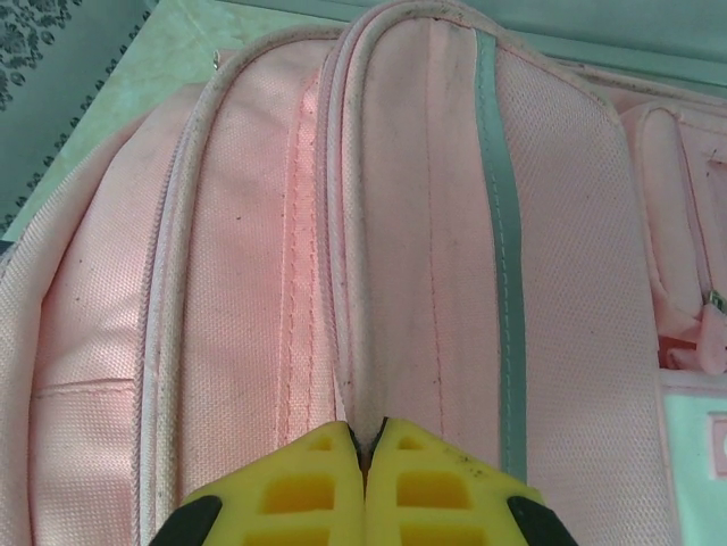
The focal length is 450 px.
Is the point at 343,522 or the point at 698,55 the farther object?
the point at 698,55

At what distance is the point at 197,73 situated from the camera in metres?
0.491

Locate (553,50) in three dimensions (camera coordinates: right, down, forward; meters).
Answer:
(0.172, -0.205, 0.400)

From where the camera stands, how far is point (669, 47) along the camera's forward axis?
1.229 feet

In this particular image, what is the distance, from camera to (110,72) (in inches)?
21.45

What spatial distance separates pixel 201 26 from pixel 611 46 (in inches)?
17.11

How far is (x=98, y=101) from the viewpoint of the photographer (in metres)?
0.517

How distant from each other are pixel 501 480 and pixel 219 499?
1.63 inches

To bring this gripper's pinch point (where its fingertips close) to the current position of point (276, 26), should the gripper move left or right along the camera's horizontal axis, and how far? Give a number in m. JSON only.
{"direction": "left", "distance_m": 0.096}

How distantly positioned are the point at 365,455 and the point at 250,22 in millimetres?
540

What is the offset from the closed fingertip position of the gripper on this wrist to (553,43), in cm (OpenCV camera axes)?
(17.2, -24.8, 30.8)

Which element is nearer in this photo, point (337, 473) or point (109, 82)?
point (337, 473)

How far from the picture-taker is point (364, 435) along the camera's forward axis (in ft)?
0.276

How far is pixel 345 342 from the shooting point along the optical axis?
9.4cm

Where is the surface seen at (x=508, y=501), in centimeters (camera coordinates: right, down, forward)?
(2.0, 3.1, 6.2)

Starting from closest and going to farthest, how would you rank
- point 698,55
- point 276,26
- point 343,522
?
point 343,522, point 698,55, point 276,26

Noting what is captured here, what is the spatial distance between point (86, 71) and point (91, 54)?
0.071 ft

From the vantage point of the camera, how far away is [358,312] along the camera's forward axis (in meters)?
0.096

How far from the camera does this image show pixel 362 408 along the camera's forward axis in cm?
8.9

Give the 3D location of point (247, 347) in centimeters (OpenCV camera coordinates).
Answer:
(-3.2, 1.9, 12.1)

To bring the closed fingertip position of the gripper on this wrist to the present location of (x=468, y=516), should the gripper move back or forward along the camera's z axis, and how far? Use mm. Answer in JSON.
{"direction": "back", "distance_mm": 34}

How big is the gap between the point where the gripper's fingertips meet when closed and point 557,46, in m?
0.429

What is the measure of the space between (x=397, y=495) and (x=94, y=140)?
55.9 centimetres

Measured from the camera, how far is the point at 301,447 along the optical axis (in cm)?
7.8

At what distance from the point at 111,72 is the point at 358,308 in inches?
23.71

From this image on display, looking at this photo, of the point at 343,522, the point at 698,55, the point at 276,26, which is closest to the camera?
the point at 343,522
